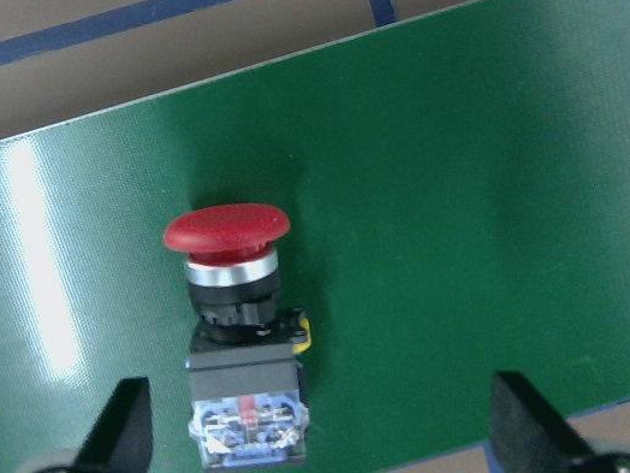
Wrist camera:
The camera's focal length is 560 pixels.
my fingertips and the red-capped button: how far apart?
I'd put it at 5.1 centimetres.
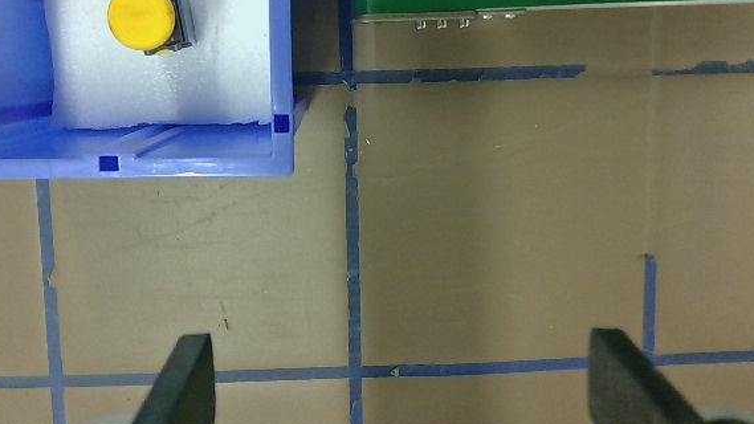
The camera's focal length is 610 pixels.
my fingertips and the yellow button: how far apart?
I'd put it at 27.0 centimetres.
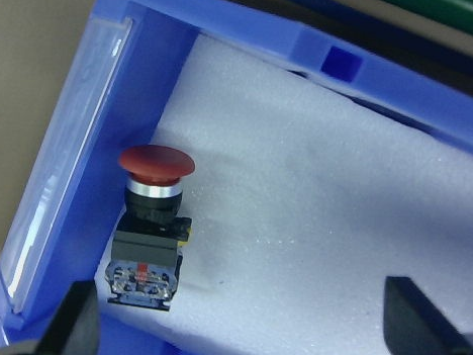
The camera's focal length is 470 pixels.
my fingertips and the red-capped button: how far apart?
I'd put it at 8.5 centimetres.
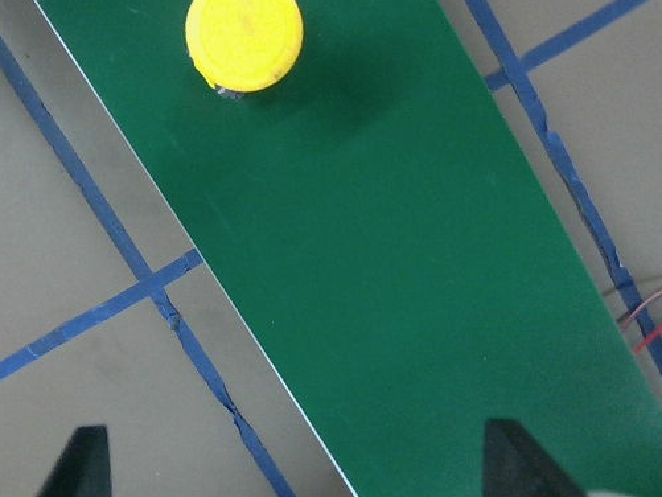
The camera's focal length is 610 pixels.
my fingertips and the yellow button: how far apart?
I'd put it at 13.2 centimetres.
